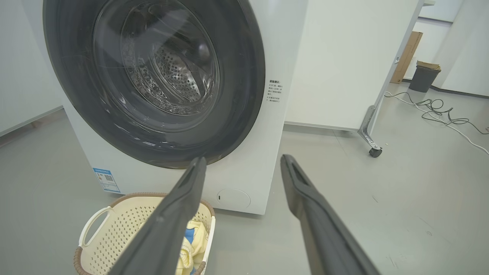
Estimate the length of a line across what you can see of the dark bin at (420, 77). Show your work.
Actual size: about 22.7 cm
Edges: (413, 75), (432, 82)
Size in the image = sqrt((432 - 413)^2 + (82 - 75)^2) = 20 px
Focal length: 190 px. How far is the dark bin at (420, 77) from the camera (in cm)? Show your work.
Distance from the camera = focal length * actual size / size in the image = 190 * 22.7 / 20 = 215.7 cm
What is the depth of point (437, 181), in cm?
87.3
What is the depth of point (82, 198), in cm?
65.9
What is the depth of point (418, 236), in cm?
62.7
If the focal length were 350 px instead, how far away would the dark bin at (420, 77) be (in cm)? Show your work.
Distance from the camera = focal length * actual size / size in the image = 350 * 22.7 / 20 = 397.2 cm
